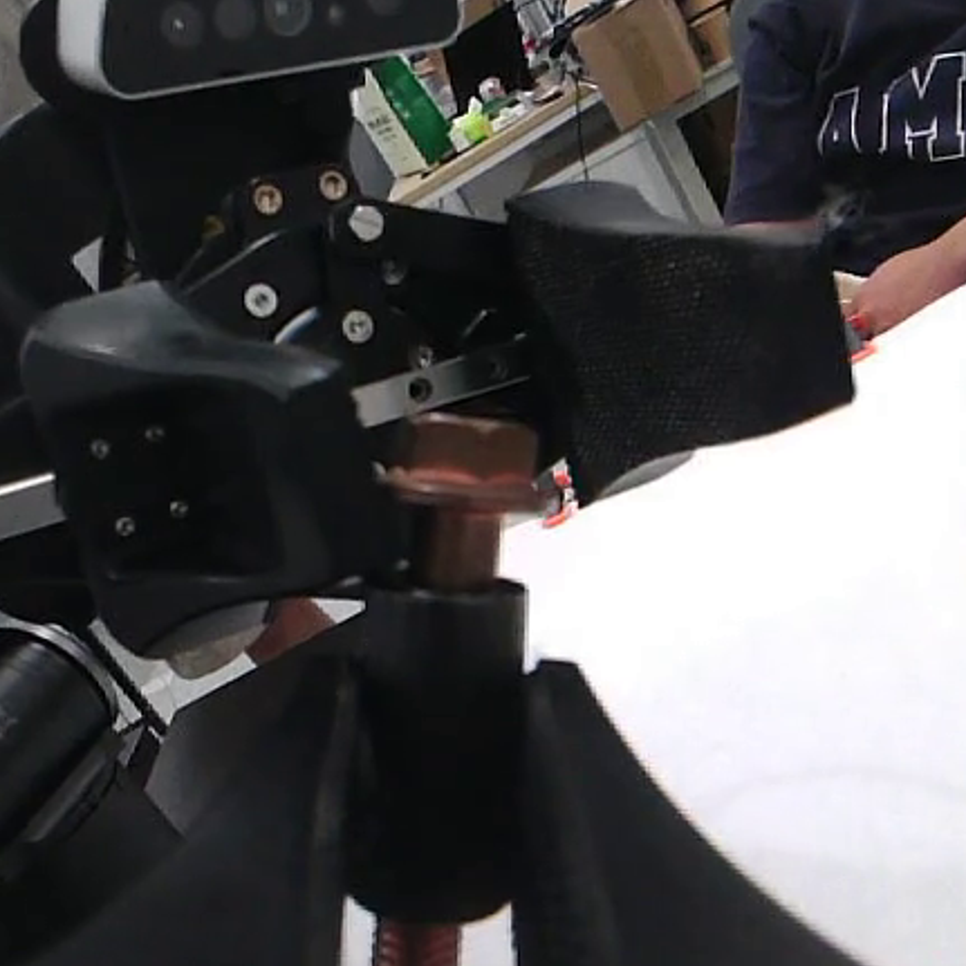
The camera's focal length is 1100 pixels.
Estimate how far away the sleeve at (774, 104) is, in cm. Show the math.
Actual span ≈ 7.3 cm
Endpoints: (740, 104), (816, 104)
Apparent span = 816 - 740 = 76 px
Depth = focal length · actual span / apparent span = 1100 · 7.3 / 76 = 105.7 cm
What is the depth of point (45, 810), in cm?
43.7
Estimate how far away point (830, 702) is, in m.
0.41
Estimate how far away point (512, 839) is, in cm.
10.7
